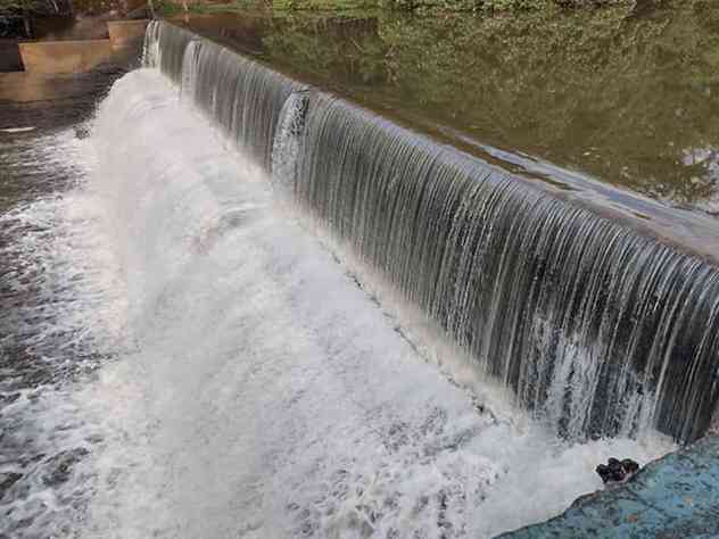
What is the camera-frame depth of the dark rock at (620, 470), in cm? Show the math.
Opposite edges: (595, 468), (640, 468)
True size parallel to the image plane ≈ 14.4 cm
Size in the image = 640 − 595 = 45 px
Focal length ≈ 720 px
Distance = focal length × true size / size in the image = 720 × 14.4 / 45 = 230.4 cm
